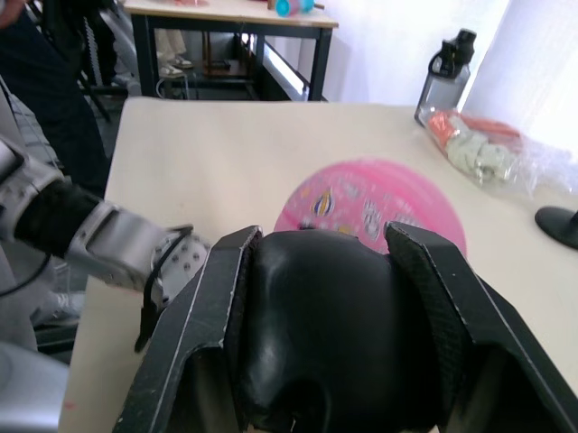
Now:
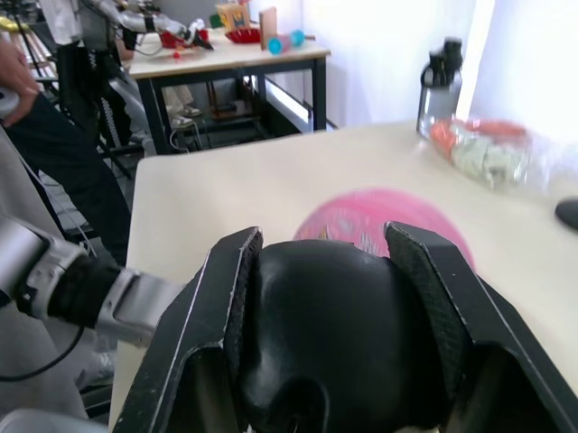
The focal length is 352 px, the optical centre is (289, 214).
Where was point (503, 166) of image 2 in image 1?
[495, 165]
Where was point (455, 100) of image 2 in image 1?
[459, 93]
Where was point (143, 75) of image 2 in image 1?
[139, 10]
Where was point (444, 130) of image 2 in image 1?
[443, 121]
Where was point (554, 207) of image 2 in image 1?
[535, 213]
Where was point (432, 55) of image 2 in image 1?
[445, 43]
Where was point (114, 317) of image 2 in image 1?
[86, 249]
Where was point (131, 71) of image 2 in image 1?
[126, 4]
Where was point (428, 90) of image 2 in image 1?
[434, 78]
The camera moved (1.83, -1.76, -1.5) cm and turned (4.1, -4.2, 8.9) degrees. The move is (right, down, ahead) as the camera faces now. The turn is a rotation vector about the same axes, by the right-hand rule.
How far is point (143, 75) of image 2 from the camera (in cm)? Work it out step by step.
Same point in image 1: (139, 10)
Lens distortion: small
Without the rotation = (139, 10) rotated by (-4.1, 4.2, -8.9) degrees = (147, 69)
Shift in y = 69 - 75 = -6 px, too small to triangulate
Depth ≈ 131.4 cm
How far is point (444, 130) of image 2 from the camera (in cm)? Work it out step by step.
Same point in image 1: (443, 121)
Lens distortion: small
Without the rotation = (443, 121) rotated by (-4.1, 4.2, -8.9) degrees = (457, 120)
Shift in x = 457 - 444 = 13 px
Pixels from centre = 457 - 289 = 168 px
Depth = (focal length * move right - pixels from centre * move ahead) / shift = (352 * 1.83 - 168 * (-1.5)) / 13 = (644.16 - (-252)) / 13 = 896.16 / 13 = 68.9 cm
